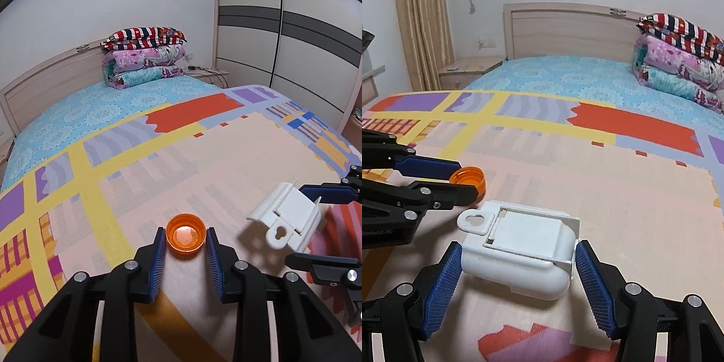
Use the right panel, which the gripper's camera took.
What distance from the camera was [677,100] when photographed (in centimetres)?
105.5

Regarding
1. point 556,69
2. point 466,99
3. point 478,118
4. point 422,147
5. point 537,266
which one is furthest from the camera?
point 556,69

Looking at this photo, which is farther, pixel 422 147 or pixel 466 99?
pixel 466 99

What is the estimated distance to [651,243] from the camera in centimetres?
15.4

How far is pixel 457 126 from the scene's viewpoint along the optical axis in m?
0.268

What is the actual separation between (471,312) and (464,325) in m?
0.011

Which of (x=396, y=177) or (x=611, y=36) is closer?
(x=396, y=177)

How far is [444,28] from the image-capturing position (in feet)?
4.836

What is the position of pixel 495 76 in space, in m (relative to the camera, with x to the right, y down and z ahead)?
(-0.282, -0.646, 1.238)

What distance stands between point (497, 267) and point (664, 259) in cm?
12.4

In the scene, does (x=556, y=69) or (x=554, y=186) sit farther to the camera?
(x=556, y=69)

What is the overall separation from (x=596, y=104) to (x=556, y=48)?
62.64 inches

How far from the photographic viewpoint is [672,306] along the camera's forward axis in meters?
0.068

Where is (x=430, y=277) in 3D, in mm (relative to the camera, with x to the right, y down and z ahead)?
(-46, 40, 77)

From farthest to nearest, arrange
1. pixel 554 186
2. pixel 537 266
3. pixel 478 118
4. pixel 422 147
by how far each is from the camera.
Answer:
1. pixel 478 118
2. pixel 422 147
3. pixel 554 186
4. pixel 537 266

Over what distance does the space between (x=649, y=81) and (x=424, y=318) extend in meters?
1.435

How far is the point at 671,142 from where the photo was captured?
0.245m

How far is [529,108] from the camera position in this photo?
293 millimetres

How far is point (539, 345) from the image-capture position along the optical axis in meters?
0.106

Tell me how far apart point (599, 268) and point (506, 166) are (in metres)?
0.148

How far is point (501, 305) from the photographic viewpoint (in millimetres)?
124

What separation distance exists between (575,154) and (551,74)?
1.170 meters

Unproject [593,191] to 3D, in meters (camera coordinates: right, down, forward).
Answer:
(0.045, 0.009, 0.191)
